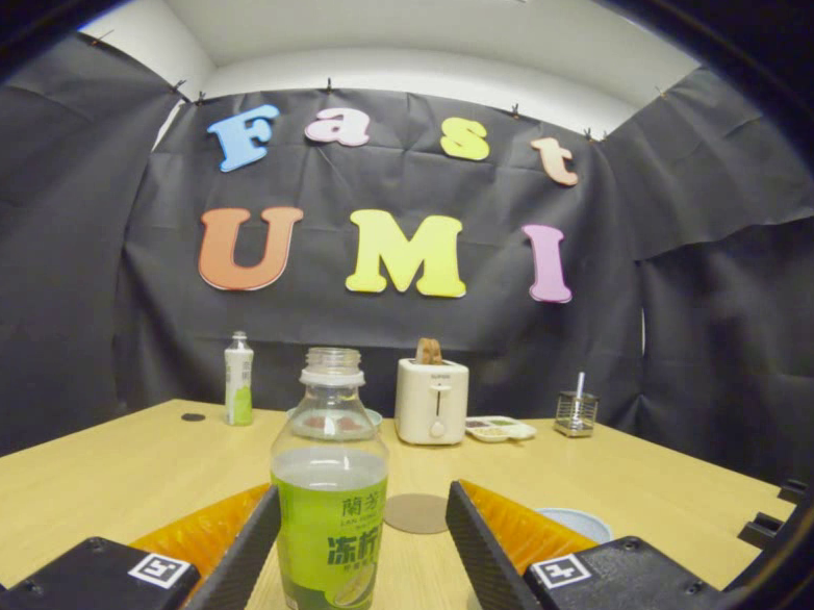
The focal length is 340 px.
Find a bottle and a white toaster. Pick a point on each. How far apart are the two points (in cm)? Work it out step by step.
Bottle: pixel (330, 452), depth: about 13.5 cm
White toaster: pixel (431, 384), depth: about 58.1 cm
Offset in the image plane: about 12.5 cm
Depth offset = 58.1 - 13.5 = 44.6 cm
Total distance = sqrt(offset in the image plane^2 + depth offset^2) = sqrt(12.5^2 + 44.6^2) = 46.3 cm
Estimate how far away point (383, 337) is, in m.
0.880
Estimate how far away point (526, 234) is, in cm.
91.8
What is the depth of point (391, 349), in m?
0.880
